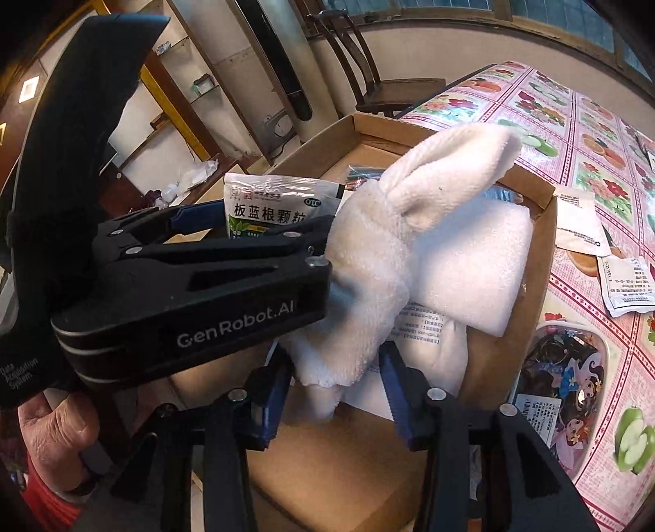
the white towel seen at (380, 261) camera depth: 3.5in
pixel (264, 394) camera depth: 3.1in
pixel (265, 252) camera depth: 3.2in
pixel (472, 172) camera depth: 2.8in
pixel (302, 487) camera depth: 4.6in
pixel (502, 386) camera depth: 3.8in
